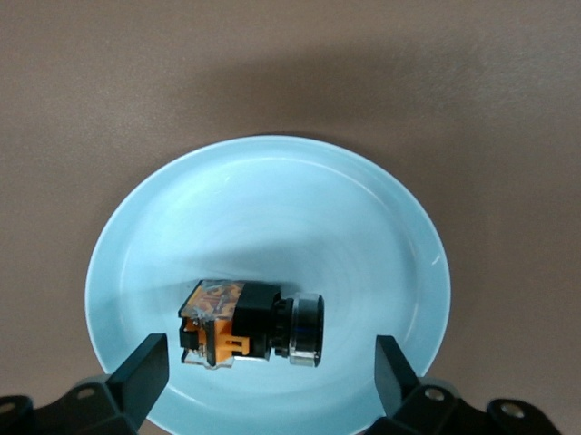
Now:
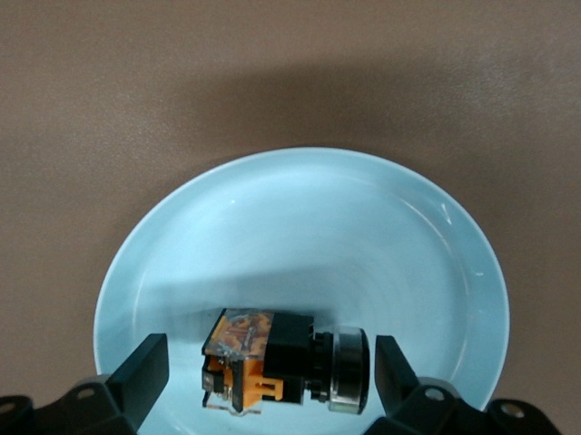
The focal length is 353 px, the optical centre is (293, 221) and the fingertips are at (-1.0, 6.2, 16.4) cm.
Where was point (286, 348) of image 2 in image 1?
[251, 311]
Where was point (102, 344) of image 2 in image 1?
[93, 316]
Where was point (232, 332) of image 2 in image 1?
[207, 298]
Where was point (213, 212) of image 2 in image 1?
[188, 194]
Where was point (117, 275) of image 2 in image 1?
[103, 253]
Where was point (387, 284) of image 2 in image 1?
[345, 256]
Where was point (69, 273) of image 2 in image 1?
[61, 252]
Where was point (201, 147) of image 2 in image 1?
[175, 136]
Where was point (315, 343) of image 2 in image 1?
[278, 306]
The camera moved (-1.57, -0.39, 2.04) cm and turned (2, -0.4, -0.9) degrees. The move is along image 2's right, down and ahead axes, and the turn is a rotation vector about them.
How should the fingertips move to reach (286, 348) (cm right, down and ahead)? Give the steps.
Match in image 1: (251, 311)
Lens distortion: small
Corrected for the turn = (251, 311) rotated by (-2, 0.4, 0.9) degrees = (252, 324)
Disparity in x = 252 - 286 = -34 px
Pixels from centre = 252 - 293 = -41 px
Depth = (focal length * move right - pixels from centre * move ahead) / disparity = (353 * (-1.57) - (-41) * 2.04) / (-34) = (-554.21 - (-83.64)) / (-34) = -470.57 / (-34) = 13.8 cm
Right of the camera = (x - centre x) * depth / focal length = (286 - 293) * 13.8 / 353 = -0.3 cm
Down from the camera = (y - centre y) * depth / focal length = (348 - 221) * 13.8 / 353 = 5.0 cm
From the fingertips = (right, down, depth) - fingertips = (-0.3, 5.0, 13.8) - (-1.0, 6.2, 16.4) = (0.7, -1.2, -2.6) cm
If I closed now, would that point be between the fingertips? maybe
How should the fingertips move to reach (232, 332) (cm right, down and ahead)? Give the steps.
Match in image 1: (207, 298)
Lens distortion: small
Corrected for the turn = (207, 298) rotated by (-2, 0.4, 0.9) degrees = (208, 310)
Disparity in x = 208 - 232 = -24 px
Pixels from centre = 208 - 293 = -85 px
Depth = (focal length * move right - pixels from centre * move ahead) / disparity = (353 * (-1.57) - (-85) * 2.04) / (-24) = (-554.21 - (-173.4)) / (-24) = -380.81 / (-24) = 15.9 cm
Right of the camera = (x - centre x) * depth / focal length = (232 - 293) * 15.9 / 353 = -2.7 cm
Down from the camera = (y - centre y) * depth / focal length = (332 - 221) * 15.9 / 353 = 5.0 cm
From the fingertips = (right, down, depth) - fingertips = (-2.7, 5.0, 15.9) - (-1.0, 6.2, 16.4) = (-1.7, -1.2, -0.5) cm
If I closed now, would that point be between the fingertips? maybe
